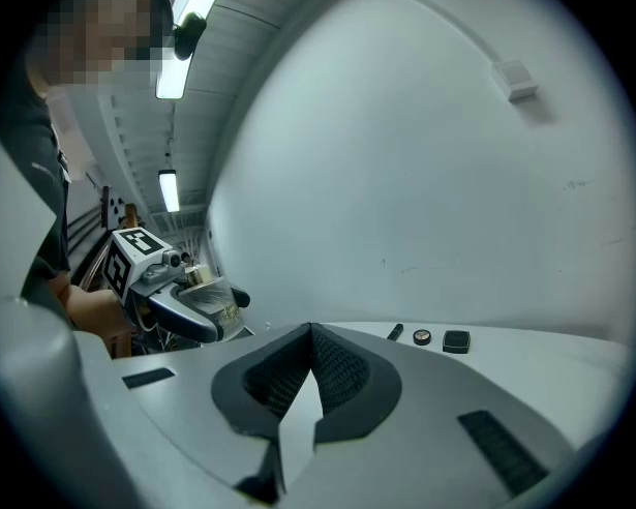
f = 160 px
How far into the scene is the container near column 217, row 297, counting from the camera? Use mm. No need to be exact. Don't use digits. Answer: one hundred sixty-six millimetres
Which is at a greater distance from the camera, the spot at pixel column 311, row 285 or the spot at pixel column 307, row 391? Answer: the spot at pixel column 311, row 285
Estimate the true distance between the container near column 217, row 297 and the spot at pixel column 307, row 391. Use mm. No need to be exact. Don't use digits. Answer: three hundred twenty-two millimetres
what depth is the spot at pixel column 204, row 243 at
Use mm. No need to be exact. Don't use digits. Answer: three thousand four hundred five millimetres
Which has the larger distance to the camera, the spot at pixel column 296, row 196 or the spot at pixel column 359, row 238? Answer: the spot at pixel column 296, row 196
